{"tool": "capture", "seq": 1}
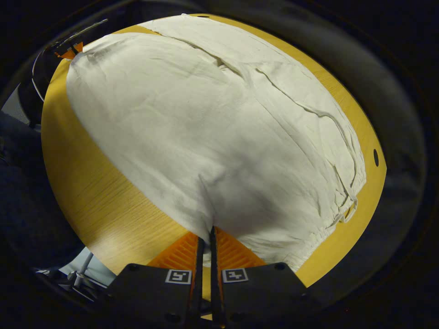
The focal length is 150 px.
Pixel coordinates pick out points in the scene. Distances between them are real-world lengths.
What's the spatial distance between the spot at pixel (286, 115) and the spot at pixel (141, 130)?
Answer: ~17.3 cm
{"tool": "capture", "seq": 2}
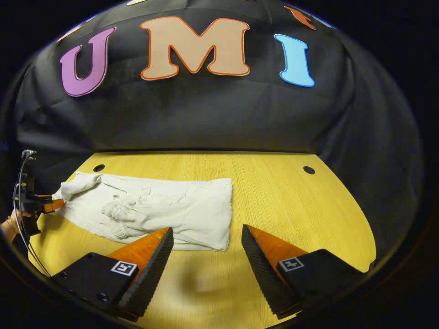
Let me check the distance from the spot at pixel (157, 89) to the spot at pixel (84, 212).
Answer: Around 52.0 cm.
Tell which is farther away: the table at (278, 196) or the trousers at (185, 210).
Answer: Looks like the table.
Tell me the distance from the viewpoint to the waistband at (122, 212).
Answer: Depth: 27.1 cm.
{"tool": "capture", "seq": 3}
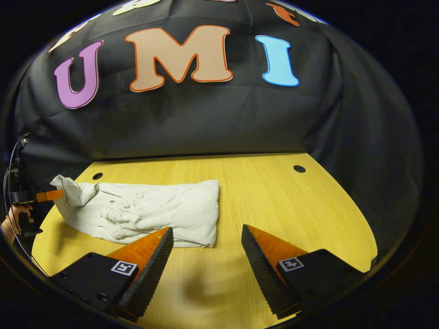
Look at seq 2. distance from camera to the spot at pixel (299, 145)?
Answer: It's about 60.2 cm away.
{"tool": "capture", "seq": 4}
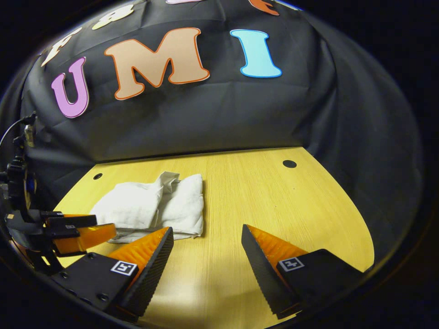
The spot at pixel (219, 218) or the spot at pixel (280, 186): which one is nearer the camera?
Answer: The spot at pixel (219, 218) is nearer.
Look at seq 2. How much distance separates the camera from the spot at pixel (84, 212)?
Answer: About 28.1 cm.
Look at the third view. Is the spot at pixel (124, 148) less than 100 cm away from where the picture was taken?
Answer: Yes
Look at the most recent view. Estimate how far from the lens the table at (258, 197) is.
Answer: Roughly 39.4 cm from the viewpoint.
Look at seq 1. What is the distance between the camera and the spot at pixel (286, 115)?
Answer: The depth is 16.5 cm.
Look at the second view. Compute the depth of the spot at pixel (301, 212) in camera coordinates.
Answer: I'd estimate 35.1 cm.
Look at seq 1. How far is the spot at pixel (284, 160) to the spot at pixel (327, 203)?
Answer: The distance is about 9.8 cm.
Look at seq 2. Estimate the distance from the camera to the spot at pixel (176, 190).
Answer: Around 38.3 cm.
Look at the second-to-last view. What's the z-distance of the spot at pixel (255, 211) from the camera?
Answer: Around 37.7 cm.
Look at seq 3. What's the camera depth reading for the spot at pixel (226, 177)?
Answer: It's about 52.0 cm away.
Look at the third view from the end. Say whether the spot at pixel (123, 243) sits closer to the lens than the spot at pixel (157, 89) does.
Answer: Yes
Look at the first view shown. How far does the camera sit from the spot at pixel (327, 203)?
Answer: The camera is 15.2 cm from the spot at pixel (327, 203).
